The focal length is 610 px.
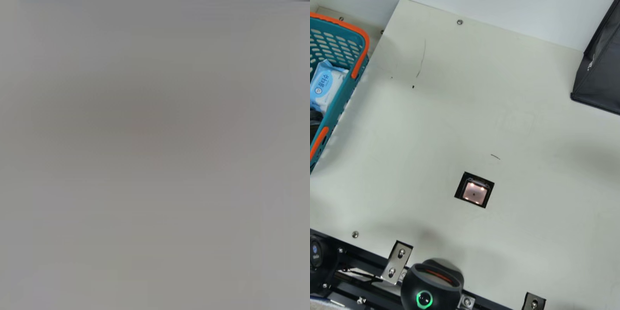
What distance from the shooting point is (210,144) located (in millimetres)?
470

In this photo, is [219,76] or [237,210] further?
[219,76]

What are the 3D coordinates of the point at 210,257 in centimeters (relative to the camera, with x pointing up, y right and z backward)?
(-7.3, 4.0, -43.4)

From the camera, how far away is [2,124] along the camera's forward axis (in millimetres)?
493

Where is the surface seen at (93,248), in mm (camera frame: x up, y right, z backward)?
(-67, -42, -446)

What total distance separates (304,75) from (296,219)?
0.12 m

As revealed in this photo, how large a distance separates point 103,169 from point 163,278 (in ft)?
0.31

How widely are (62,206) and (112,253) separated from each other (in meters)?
0.05

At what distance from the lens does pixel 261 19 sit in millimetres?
511

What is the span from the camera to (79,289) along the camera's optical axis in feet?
1.43

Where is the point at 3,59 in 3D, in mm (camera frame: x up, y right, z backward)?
(79, -122, -518)

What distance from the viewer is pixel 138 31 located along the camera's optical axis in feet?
1.70

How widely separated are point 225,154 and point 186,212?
0.06m

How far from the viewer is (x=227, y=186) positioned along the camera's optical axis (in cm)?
45.4

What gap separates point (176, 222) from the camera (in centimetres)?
44.7

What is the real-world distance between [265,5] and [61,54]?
17.8 centimetres

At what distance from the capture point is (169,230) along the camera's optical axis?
17.53 inches

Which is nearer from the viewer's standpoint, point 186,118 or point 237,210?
point 237,210

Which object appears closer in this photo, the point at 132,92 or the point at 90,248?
the point at 90,248

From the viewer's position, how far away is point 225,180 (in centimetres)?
45.7

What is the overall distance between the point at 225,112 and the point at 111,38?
0.12 meters
